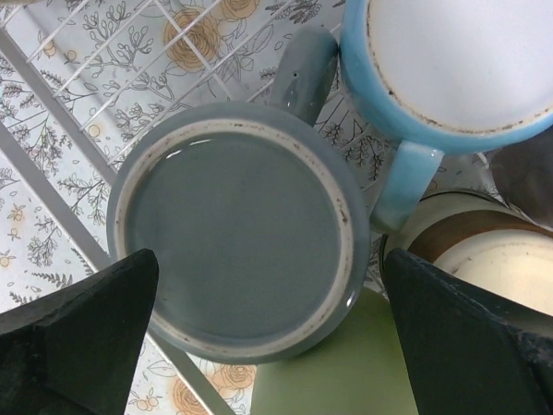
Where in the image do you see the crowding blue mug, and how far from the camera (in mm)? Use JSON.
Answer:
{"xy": [486, 52], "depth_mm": 121}

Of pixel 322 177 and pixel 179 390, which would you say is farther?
pixel 179 390

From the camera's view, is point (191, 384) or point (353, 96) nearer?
point (353, 96)

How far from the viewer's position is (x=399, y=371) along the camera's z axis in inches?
5.97

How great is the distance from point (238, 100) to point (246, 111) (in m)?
0.14

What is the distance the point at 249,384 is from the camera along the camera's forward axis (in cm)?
30.1

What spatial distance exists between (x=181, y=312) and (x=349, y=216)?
0.07 meters

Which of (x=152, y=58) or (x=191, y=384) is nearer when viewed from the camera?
(x=191, y=384)

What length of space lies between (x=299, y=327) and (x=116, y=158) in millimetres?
202

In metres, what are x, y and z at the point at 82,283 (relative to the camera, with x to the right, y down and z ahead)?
(-0.053, 0.021, 0.107)

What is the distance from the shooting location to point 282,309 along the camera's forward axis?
0.486 ft

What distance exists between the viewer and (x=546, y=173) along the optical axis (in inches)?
5.67

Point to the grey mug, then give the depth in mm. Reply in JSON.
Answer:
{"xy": [237, 223], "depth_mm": 145}

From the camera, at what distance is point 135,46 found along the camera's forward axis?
0.27 metres

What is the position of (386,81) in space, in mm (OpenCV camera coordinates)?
(35, -40, 127)

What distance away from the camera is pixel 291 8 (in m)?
0.25

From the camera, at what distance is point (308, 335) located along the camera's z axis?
14.8 cm

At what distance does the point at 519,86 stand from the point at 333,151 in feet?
0.20

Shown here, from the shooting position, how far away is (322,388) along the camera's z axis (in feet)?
0.47
